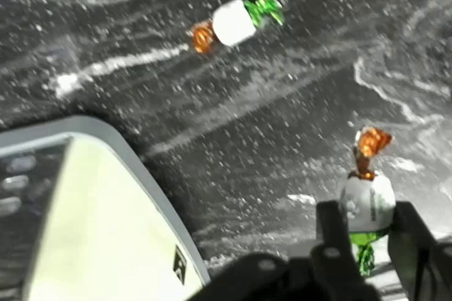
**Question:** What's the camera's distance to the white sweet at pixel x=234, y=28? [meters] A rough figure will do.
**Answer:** 0.26 meters

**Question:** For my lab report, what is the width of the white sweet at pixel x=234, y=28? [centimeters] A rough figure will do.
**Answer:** 2 centimeters

